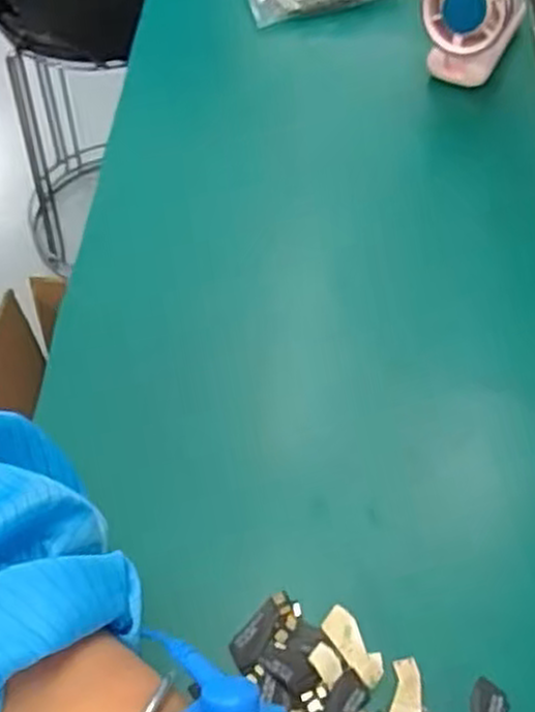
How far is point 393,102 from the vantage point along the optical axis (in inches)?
23.65

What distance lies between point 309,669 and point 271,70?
0.456m

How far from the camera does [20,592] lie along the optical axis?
9.05 inches

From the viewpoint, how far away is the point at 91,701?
222 mm

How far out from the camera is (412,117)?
1.952ft

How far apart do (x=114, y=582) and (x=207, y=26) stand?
20.07 inches

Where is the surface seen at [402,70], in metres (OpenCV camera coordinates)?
(0.100, -0.208, 0.605)

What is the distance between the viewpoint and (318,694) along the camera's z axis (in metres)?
0.325

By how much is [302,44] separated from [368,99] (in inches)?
2.83

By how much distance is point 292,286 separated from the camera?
0.574m

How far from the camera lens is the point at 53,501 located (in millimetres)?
279

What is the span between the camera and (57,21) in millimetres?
1036

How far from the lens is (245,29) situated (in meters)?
0.631

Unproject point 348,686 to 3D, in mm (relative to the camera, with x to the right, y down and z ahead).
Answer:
(34, 141, 328)

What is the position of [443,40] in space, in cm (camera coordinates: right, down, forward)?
(11.8, -20.9, 55.0)
